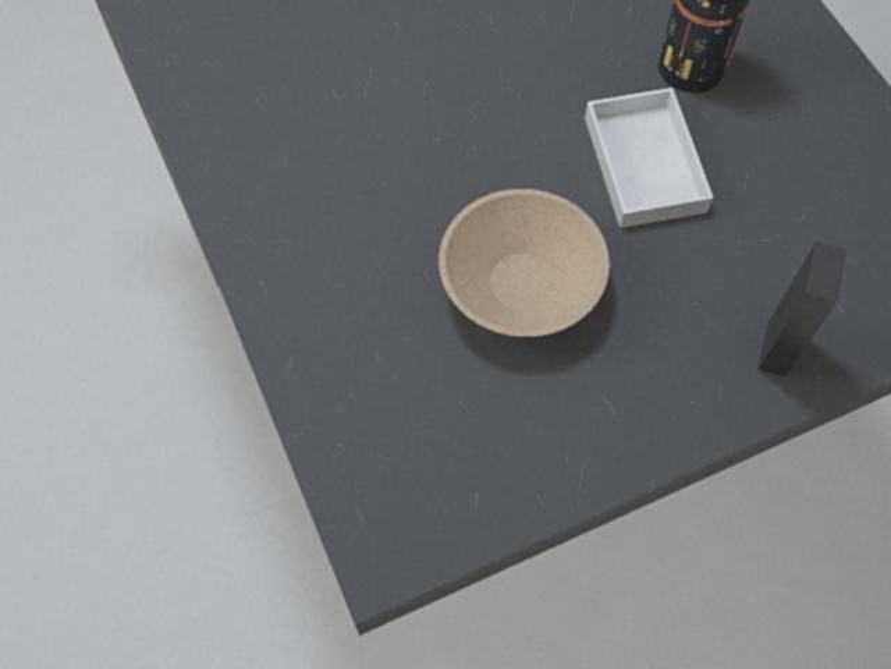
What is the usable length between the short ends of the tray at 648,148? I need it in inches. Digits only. 3.8
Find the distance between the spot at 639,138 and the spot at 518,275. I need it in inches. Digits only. 6.0
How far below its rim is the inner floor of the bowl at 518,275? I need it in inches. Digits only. 1.2
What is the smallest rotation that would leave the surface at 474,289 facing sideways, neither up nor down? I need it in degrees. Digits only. 48
